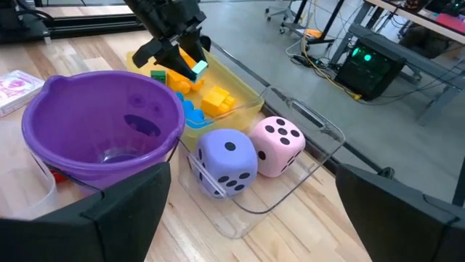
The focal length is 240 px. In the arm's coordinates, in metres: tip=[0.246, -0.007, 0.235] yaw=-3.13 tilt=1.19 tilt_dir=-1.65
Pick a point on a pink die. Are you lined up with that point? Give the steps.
Pink die: at (277, 137)
Where the gripper would land if it went straight down: below the image
Offset right in the image ≈ 0.100 m
Offset up in the image ≈ 0.214 m
Image right, in the arm's axes = (cos(yaw), sin(yaw)) = (cos(-3.13), sin(-3.13)) = (-1.000, -0.012)
Image up, in the arm's axes = (-sin(yaw), cos(yaw)) = (0.012, -1.000)
Move = offset right * image right + offset up * image up = 0.100 * (-1.000, -0.012) + 0.214 * (0.012, -1.000) = (-0.097, -0.215) m
New position = tip + move = (0.246, -0.007) + (-0.097, -0.215) = (0.149, -0.222) m
Distance to move = sqrt((-0.097)^2 + (-0.215)^2) = 0.236 m
Lined up (within 0.02 m)? 0.236 >= 0.02, so no
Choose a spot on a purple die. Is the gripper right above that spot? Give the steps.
Purple die: at (225, 153)
Where the gripper would land if it went straight down: below the image
Offset right in the image ≈ 0.015 m
Offset up in the image ≈ 0.160 m
Image right, in the arm's axes = (cos(yaw), sin(yaw)) = (cos(-3.13), sin(-3.13)) = (-1.000, -0.012)
Image up, in the arm's axes = (-sin(yaw), cos(yaw)) = (0.012, -1.000)
Move = offset right * image right + offset up * image up = 0.015 * (-1.000, -0.012) + 0.160 * (0.012, -1.000) = (-0.013, -0.160) m
New position = tip + move = (0.246, -0.007) + (-0.013, -0.160) = (0.233, -0.167) m
Distance to move = sqrt((-0.013)^2 + (-0.160)^2) = 0.161 m
Lined up (within 0.02 m)? 0.161 >= 0.02, so no
